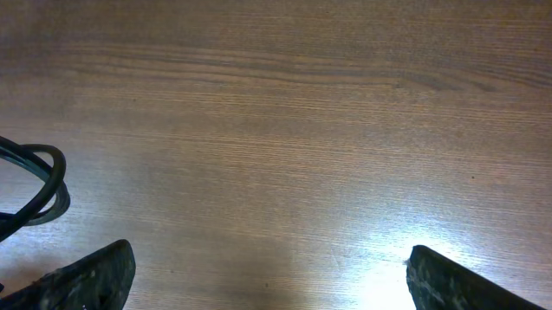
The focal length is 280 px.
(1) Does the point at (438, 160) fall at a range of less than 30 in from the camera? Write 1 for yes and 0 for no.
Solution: 1
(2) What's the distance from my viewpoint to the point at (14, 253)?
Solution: 35.8 cm
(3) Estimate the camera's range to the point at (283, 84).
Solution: 31.3 cm
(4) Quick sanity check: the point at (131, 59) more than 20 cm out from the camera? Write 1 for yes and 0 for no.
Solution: 1
